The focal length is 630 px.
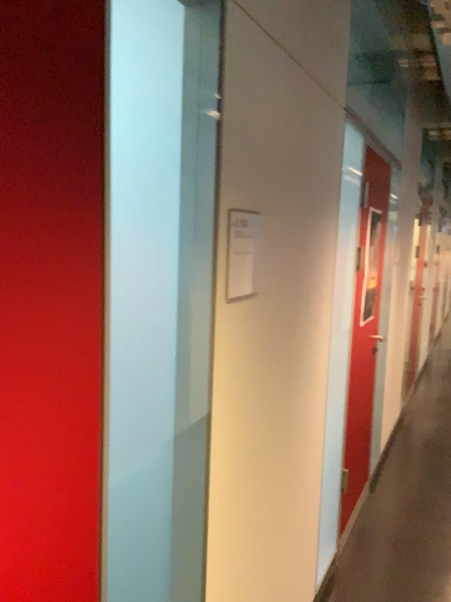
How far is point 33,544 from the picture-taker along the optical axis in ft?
2.85

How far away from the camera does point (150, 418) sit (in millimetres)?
1392

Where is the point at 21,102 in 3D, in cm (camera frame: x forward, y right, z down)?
(79, -25, -25)

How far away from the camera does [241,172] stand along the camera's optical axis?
1529mm

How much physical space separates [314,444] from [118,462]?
1364 millimetres

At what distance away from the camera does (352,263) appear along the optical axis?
116 inches

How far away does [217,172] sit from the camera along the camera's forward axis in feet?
4.61

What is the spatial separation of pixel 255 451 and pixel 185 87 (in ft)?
3.32

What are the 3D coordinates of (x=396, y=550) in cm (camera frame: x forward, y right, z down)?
(333, 92, 134)

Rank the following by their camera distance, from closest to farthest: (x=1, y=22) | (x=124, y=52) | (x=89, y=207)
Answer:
1. (x=1, y=22)
2. (x=89, y=207)
3. (x=124, y=52)

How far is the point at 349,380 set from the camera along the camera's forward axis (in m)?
3.18

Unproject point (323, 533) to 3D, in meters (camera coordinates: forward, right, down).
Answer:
(2.78, 0.44, 1.04)

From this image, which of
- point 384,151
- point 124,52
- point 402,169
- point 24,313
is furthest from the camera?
point 402,169

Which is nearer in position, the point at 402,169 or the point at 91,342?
the point at 91,342

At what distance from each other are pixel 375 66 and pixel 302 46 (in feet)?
8.74

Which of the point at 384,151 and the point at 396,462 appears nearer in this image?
the point at 384,151

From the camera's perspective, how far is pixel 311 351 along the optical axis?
230cm

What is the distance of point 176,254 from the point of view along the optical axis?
1.44 meters

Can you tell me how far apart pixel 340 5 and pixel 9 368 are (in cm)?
198

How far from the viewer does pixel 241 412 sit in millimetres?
1687

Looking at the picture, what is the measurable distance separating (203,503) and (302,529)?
988 mm

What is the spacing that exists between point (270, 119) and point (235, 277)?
46 cm

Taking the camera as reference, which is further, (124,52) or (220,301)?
(220,301)
